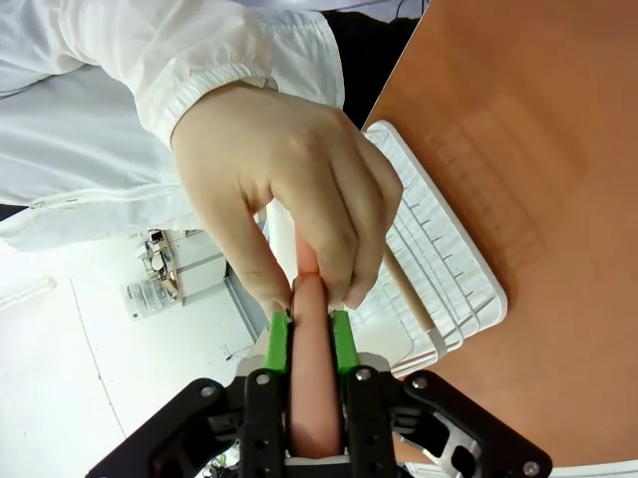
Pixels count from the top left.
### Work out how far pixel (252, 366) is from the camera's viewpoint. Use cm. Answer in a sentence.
The camera is separated from pixel (252, 366) by 11.2 centimeters.

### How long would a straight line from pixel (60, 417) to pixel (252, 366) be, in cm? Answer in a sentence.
A straight line from pixel (60, 417) to pixel (252, 366) would be 505.7 centimeters long.

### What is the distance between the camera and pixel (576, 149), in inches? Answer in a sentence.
The camera is separated from pixel (576, 149) by 10.6 inches.

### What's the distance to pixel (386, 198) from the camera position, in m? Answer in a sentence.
Pixel (386, 198) is at a depth of 0.195 meters.

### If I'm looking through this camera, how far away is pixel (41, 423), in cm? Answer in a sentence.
Measured from the camera, pixel (41, 423) is 317.7 centimeters away.

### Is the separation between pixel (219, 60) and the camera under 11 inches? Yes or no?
Yes

